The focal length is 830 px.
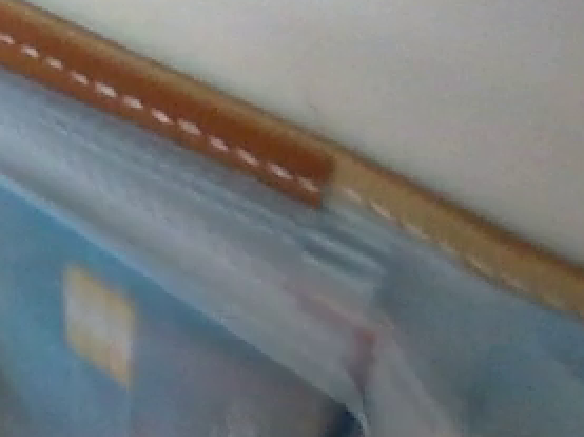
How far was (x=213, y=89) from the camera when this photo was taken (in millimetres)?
74

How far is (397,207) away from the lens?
0.069 meters

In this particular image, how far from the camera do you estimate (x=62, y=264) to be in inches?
3.26

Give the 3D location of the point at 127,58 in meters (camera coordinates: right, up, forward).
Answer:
(-0.015, 0.015, 0.076)

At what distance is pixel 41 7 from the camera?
0.082m

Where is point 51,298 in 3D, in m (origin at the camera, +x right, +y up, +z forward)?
(-0.026, -0.008, 0.086)

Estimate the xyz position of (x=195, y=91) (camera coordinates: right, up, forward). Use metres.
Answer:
(-0.009, 0.011, 0.074)

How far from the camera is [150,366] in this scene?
8.3cm

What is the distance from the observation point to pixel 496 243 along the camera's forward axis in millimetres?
67

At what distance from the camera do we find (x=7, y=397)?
10.0cm

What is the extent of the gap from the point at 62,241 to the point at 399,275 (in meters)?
0.034

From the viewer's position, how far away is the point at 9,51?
80mm

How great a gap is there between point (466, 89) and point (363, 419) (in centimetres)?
3.1

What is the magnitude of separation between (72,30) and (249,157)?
2.2 centimetres

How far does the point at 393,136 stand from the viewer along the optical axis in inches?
2.71
